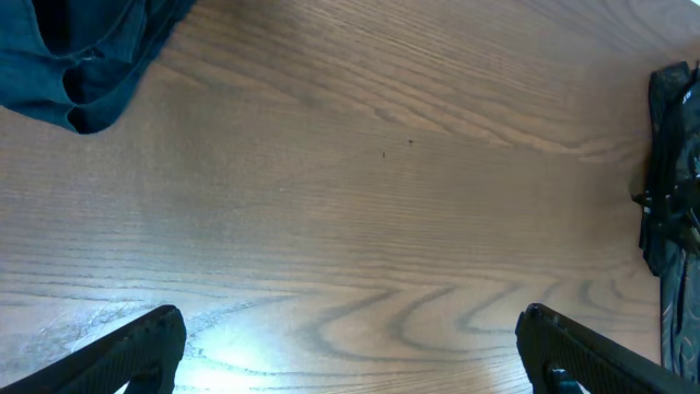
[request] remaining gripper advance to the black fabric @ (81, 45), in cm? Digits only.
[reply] 16.1
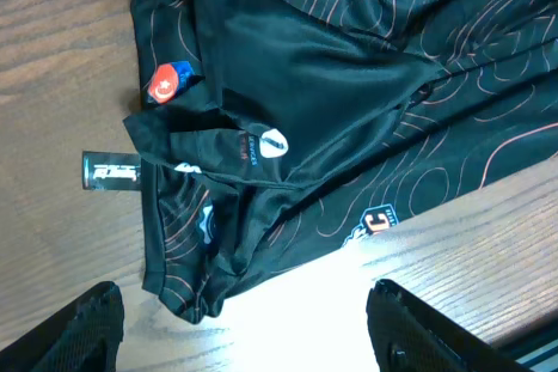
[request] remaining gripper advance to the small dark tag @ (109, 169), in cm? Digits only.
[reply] 20.8
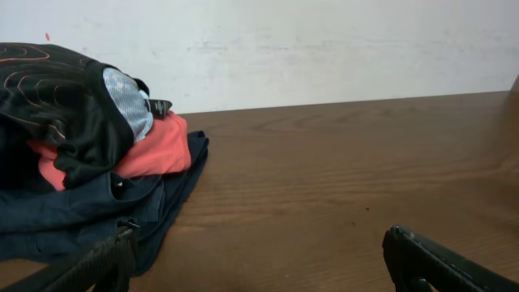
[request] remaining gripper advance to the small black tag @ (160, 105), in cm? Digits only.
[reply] 27.1
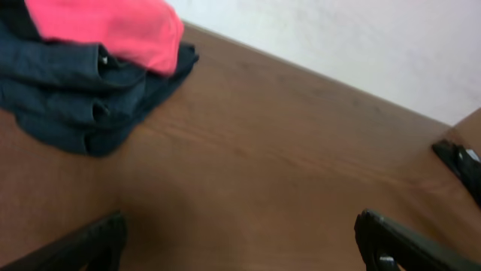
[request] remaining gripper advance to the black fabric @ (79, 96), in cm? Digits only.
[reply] 14.6
